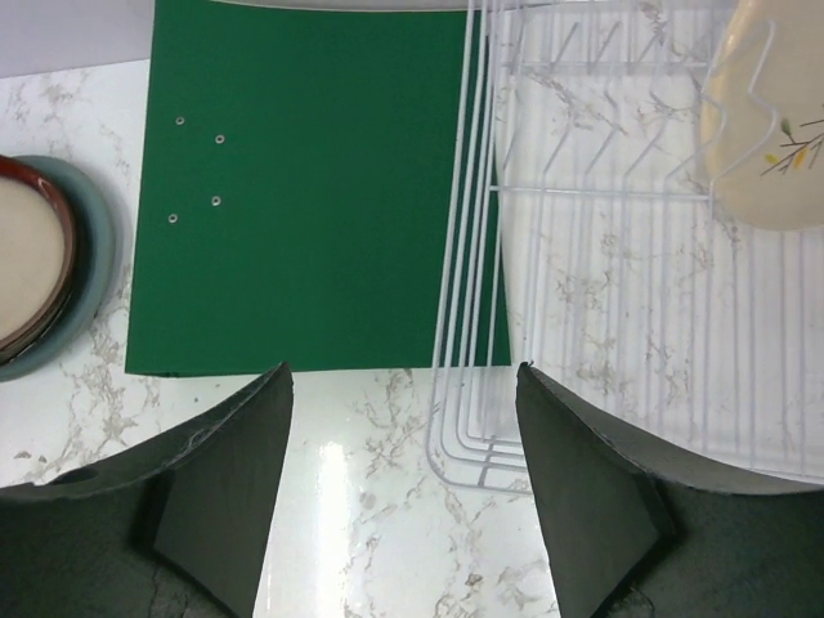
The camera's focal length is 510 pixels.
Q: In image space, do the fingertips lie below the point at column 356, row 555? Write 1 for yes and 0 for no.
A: 0
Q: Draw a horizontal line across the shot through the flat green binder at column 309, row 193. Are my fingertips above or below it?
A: Below
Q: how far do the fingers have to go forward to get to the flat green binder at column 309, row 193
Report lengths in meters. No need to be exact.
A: 0.25m
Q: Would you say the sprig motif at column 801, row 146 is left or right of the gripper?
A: Right
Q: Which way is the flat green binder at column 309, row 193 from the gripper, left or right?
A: Left
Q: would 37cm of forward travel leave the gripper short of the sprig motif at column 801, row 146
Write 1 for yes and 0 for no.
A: 0
